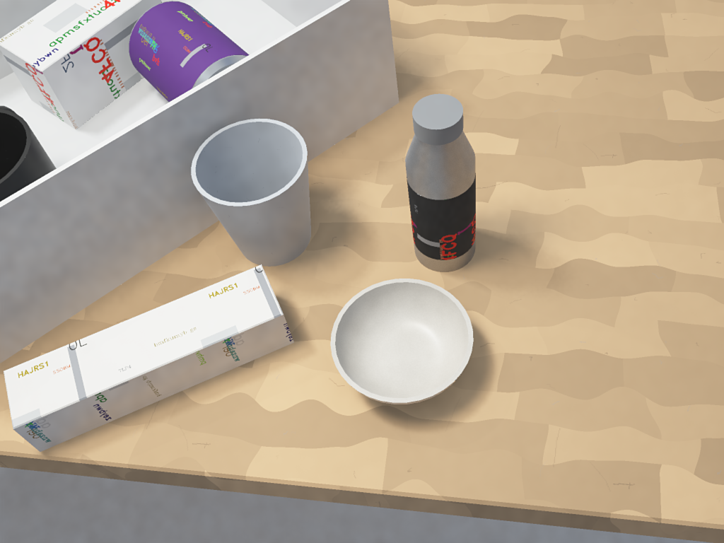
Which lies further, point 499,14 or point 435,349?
point 499,14

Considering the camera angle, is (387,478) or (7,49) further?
(7,49)

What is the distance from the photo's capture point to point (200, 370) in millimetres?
516

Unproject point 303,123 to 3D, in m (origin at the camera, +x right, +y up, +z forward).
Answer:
(-0.045, 0.115, 0.602)

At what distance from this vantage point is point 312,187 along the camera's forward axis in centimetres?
61.7

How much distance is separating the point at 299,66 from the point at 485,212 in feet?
0.571

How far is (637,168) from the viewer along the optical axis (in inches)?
23.19

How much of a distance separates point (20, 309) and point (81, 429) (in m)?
0.097

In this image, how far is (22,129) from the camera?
54.7 centimetres

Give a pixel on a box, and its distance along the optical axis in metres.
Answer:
(145, 359), 0.498 metres

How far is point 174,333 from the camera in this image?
50.7 centimetres

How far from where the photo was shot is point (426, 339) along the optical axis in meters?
0.521

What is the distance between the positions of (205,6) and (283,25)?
91 millimetres

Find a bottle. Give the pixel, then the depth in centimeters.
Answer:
(441, 185), 47.9 centimeters

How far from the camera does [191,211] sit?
1.918 ft

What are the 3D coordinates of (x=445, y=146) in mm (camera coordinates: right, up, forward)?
(50, 75, 464)

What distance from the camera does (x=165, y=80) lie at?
0.627 metres

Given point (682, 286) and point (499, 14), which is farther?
point (499, 14)

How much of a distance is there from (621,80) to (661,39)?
2.46 inches
